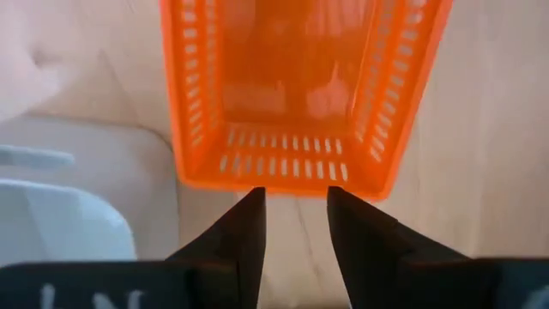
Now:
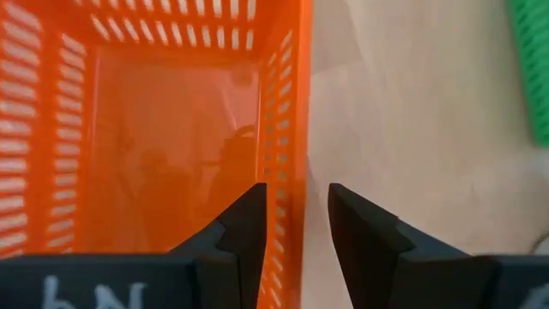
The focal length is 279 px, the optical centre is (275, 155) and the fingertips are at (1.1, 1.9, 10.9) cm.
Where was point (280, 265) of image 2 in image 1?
[383, 133]
